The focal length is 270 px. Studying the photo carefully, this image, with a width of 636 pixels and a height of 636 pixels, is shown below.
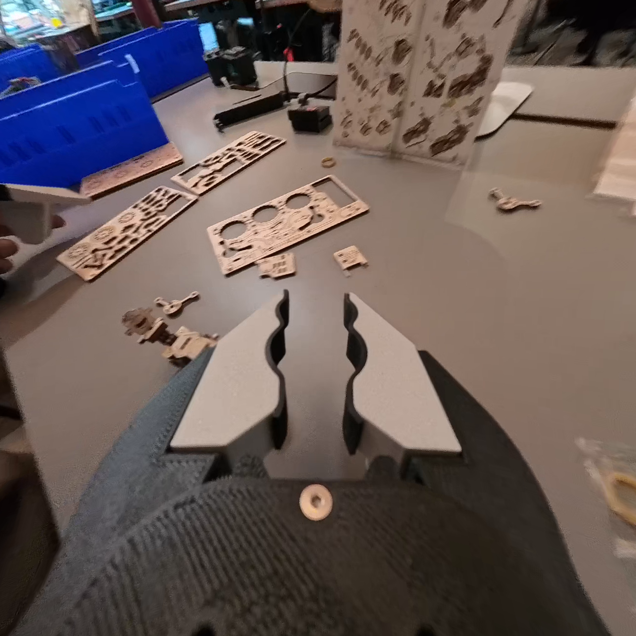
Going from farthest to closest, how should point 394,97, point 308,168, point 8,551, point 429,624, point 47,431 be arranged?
point 308,168
point 394,97
point 47,431
point 8,551
point 429,624

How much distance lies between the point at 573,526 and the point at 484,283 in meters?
0.150

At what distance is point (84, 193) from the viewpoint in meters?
0.420

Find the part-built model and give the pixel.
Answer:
(168, 335)

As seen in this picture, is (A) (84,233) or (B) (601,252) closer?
(B) (601,252)

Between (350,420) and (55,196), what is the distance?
391 mm

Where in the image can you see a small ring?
(328, 161)

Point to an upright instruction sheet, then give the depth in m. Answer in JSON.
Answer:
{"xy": [413, 79], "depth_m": 0.286}

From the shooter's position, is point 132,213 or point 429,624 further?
point 132,213

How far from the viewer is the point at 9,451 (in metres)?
0.204

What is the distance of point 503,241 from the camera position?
0.228 meters

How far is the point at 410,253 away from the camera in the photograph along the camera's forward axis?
9.45 inches

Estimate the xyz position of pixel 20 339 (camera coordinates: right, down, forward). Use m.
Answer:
(-0.293, 0.021, 0.263)

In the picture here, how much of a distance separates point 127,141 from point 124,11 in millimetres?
4043

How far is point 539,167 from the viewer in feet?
0.905

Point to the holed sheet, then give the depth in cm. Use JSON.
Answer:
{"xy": [285, 227], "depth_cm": 28.9}

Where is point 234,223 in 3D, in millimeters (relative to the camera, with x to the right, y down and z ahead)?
(-99, -111, 314)

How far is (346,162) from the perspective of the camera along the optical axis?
0.350 m

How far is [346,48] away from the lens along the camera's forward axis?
0.983 ft

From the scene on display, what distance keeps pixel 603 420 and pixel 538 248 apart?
0.136 m

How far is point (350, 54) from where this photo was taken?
300 millimetres
